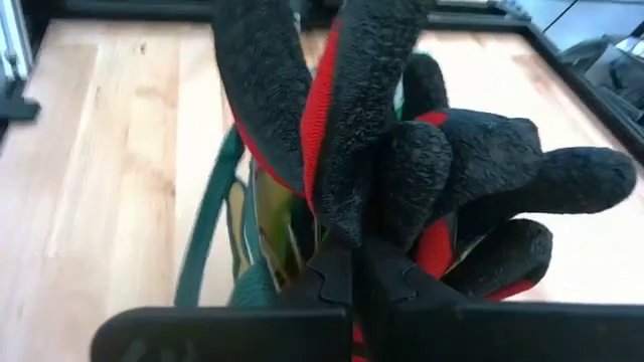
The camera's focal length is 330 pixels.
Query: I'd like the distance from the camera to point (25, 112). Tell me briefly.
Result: From the lens, point (25, 112) is about 0.311m away.
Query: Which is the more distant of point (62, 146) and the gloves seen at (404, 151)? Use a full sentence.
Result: Between the gloves seen at (404, 151) and point (62, 146), the one that lies farther from the camera is point (62, 146).
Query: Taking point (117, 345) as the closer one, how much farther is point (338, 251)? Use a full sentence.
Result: From the camera, point (338, 251) is more distant than point (117, 345) by 0.047m.
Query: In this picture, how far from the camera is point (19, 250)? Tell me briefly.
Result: The range from the camera to point (19, 250) is 0.246m.
